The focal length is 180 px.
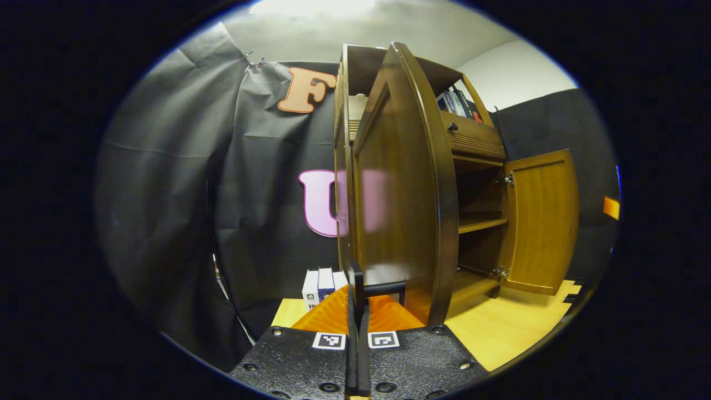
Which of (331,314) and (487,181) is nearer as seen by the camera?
(331,314)

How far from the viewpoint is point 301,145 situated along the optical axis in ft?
2.145

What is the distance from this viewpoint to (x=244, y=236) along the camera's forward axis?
487mm

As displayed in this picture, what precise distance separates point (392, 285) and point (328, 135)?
69.5 cm

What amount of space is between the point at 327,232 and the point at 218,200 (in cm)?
42.0

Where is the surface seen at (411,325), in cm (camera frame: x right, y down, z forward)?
(3.2, 7.8, 7.3)

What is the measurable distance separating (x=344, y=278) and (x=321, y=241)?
0.924 ft

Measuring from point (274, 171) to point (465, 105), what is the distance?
829mm

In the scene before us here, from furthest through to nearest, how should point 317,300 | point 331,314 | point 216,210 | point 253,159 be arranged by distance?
point 253,159
point 216,210
point 317,300
point 331,314

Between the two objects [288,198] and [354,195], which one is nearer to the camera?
[354,195]

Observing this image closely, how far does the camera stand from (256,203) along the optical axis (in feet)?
1.770

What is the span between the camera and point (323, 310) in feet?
0.304

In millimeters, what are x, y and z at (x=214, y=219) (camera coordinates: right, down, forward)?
(-423, 57, 412)

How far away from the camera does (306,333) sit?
0.061m

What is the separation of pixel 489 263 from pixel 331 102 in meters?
1.038

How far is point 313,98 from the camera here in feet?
2.187

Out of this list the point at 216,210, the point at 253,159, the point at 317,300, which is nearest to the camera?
the point at 317,300

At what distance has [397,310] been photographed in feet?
0.300

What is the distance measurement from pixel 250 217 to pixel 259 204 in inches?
2.39

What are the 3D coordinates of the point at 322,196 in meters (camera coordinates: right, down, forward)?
(-0.121, -0.024, 0.665)

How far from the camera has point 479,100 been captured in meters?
0.471

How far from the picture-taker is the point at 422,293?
0.100 meters
